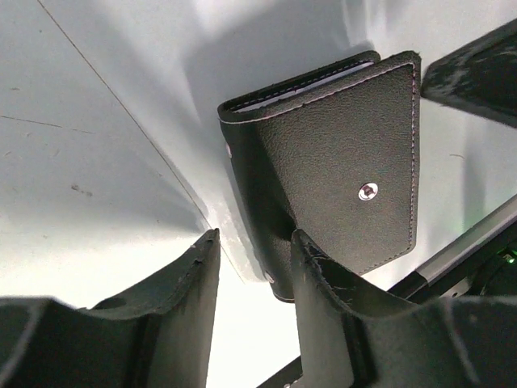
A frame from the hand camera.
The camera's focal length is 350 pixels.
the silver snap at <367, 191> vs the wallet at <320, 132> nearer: The wallet.
